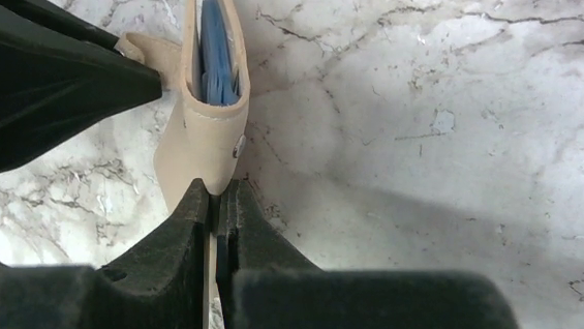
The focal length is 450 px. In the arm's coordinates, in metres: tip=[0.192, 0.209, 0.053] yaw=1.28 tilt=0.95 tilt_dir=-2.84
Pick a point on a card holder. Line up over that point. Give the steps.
Card holder: at (198, 140)
Spot straight below the gripper: (288, 166)
Offset right in the image: about -0.001 m
Offset up in the image: about 0.017 m
Image right, in the arm's axes = (cos(yaw), sin(yaw)) = (cos(1.28), sin(1.28)) = (0.287, 0.958)
Image up, in the arm's axes = (-sin(yaw), cos(yaw)) = (-0.958, 0.287)
Move = offset right * image right + offset up * image up = -0.001 * (0.287, 0.958) + 0.017 * (-0.958, 0.287) = (-0.017, 0.004) m
Goal = tip + move = (0.192, 0.209) + (-0.017, 0.004) = (0.175, 0.213) m
Length of the move = sqrt((-0.017)^2 + 0.004^2) = 0.017 m
Lined up before the move (within 0.02 m)? 0.017 < 0.02, so yes
